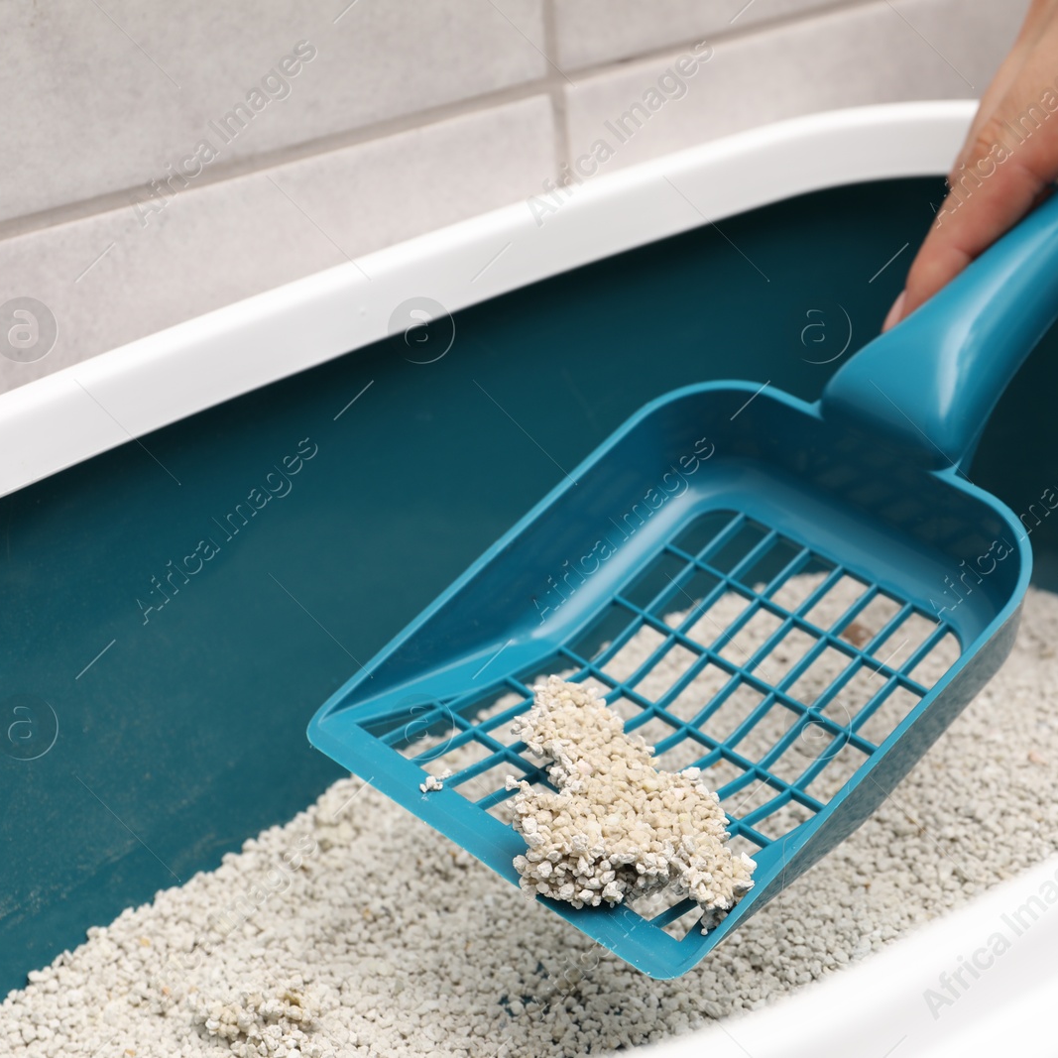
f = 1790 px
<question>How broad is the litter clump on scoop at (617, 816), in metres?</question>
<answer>0.032 metres</answer>
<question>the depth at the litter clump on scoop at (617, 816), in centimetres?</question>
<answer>34.1 centimetres</answer>
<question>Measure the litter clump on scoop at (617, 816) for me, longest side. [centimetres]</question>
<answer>5.3 centimetres</answer>
